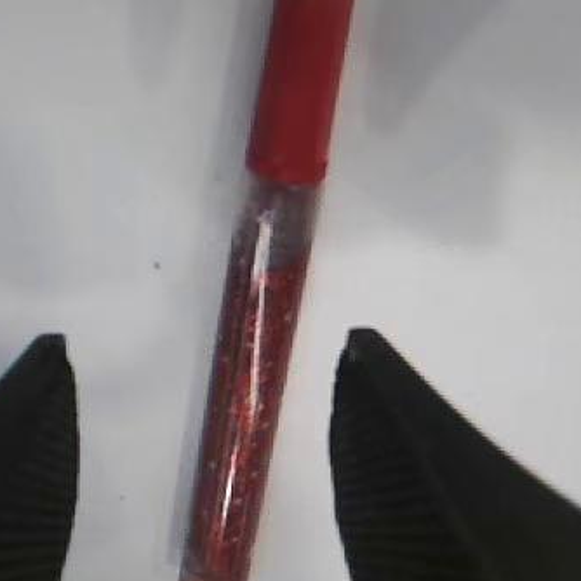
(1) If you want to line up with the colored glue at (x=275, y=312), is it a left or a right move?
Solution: right
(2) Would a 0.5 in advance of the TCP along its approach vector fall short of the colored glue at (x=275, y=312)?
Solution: yes
